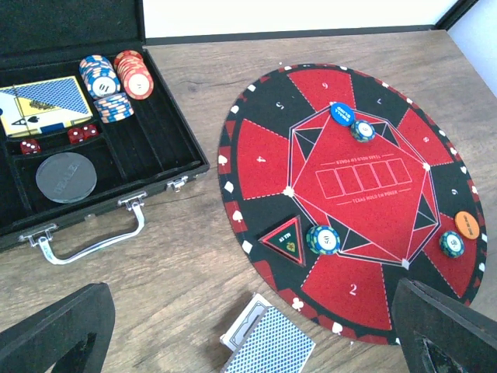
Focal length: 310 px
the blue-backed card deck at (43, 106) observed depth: 14.1 in
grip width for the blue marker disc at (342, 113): 1.9 in
